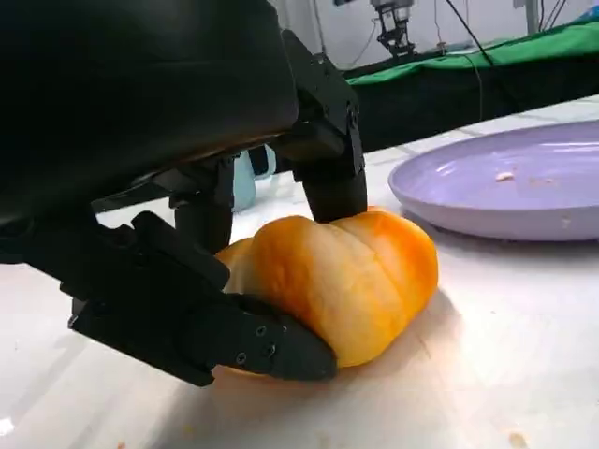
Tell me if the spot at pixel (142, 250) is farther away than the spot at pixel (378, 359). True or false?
false
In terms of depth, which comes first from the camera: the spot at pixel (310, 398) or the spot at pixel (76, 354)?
the spot at pixel (310, 398)
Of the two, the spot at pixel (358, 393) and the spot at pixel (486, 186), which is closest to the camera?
the spot at pixel (358, 393)
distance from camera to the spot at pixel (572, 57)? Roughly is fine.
76cm
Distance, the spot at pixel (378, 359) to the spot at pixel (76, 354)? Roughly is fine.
16cm
